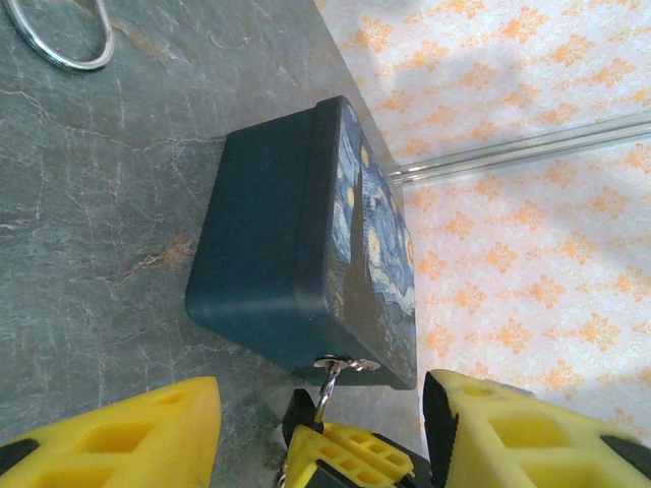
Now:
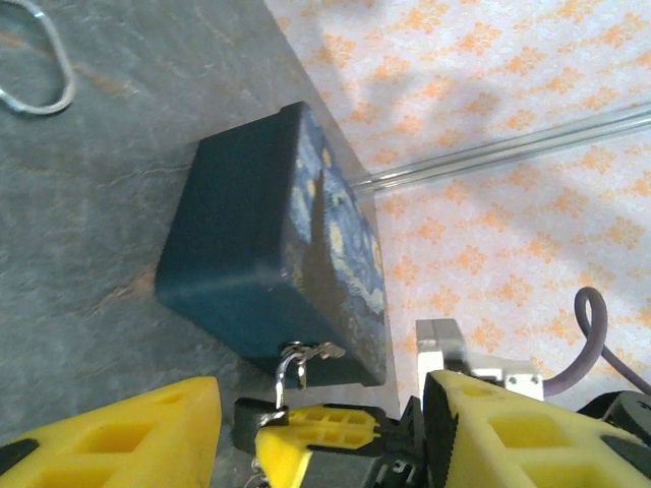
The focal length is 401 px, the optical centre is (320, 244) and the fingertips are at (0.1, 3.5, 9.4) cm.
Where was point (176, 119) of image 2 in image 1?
[213, 90]
